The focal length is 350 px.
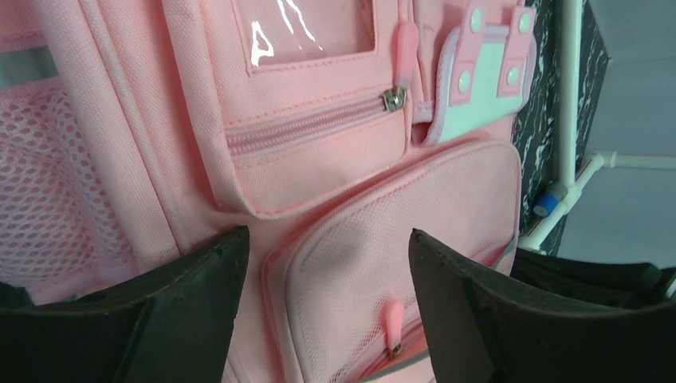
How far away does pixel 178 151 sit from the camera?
0.11m

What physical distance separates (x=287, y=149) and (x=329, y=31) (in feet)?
0.17

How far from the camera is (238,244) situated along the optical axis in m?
0.13

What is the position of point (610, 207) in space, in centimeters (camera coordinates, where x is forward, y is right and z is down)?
(69.9, 57.2, 2.7)

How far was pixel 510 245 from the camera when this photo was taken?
29.1cm

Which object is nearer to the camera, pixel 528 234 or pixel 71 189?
pixel 71 189

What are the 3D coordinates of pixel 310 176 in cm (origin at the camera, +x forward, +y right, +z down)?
(14.6, -0.9, -0.8)

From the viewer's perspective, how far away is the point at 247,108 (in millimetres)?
117

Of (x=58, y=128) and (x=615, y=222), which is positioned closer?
(x=58, y=128)

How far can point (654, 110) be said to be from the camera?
2.255ft

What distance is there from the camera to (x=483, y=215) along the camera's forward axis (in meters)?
0.25

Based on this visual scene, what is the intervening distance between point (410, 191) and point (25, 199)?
15.8 cm

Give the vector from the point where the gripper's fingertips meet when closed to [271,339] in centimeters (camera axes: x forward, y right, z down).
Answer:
(0.7, -2.5, 4.8)

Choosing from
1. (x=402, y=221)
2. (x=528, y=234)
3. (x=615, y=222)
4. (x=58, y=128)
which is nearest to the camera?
(x=58, y=128)

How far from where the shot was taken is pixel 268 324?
15.4 cm

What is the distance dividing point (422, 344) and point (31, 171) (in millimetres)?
207

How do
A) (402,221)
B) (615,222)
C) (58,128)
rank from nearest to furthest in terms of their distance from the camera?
1. (58,128)
2. (402,221)
3. (615,222)

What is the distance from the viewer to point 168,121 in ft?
0.35

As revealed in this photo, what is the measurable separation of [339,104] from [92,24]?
0.09 metres

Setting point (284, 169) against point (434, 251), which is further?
point (284, 169)

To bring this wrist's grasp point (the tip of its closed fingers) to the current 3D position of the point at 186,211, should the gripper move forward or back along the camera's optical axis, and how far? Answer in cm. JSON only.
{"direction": "back", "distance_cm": 3.5}

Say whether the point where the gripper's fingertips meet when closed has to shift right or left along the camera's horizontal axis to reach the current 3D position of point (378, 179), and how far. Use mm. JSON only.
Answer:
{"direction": "right", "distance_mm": 27}

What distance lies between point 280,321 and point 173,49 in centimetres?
11.1

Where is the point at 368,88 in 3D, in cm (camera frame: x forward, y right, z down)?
(15.5, 1.7, -4.8)

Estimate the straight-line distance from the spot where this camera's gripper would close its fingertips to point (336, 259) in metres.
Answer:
0.02

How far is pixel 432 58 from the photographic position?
0.18 meters

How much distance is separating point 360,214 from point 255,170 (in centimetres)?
5.8
